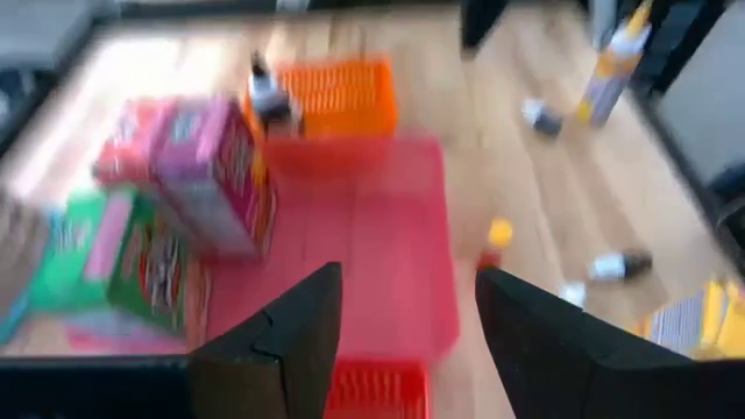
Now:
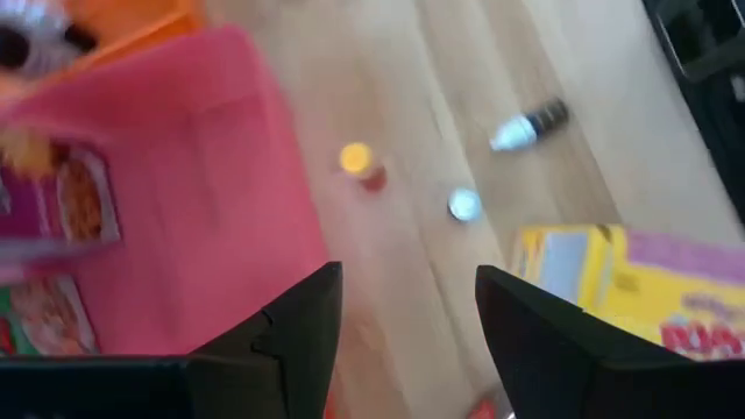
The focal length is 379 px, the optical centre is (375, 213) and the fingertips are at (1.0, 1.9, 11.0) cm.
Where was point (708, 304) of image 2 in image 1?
out of view
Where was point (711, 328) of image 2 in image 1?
out of view
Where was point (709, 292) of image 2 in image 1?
out of view
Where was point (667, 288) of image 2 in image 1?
out of view
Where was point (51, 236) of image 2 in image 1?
[246, 224]
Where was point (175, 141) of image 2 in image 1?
[334, 207]
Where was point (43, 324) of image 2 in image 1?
[193, 293]
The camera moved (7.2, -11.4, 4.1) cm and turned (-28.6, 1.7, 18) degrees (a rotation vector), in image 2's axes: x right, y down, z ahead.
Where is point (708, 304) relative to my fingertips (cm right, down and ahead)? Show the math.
In image 1: out of view, so can't triangulate
Estimated depth ~ 11.5 cm
Right of the camera ~ 10.3 cm
Down from the camera ~ 2.8 cm
From the fingertips = (right, down, depth) - fingertips = (10.3, 2.8, 11.5) - (1.0, 1.9, 11.0) = (9.3, 0.9, 0.5) cm
Between the fingers? no
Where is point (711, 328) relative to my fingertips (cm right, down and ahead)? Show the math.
In image 1: out of view, so can't triangulate
Estimated depth ~ 11.5 cm
Right of the camera ~ 10.4 cm
Down from the camera ~ 3.6 cm
From the fingertips = (right, down, depth) - fingertips = (10.4, 3.6, 11.5) - (1.0, 1.9, 11.0) = (9.4, 1.7, 0.5) cm
Between the fingers? no
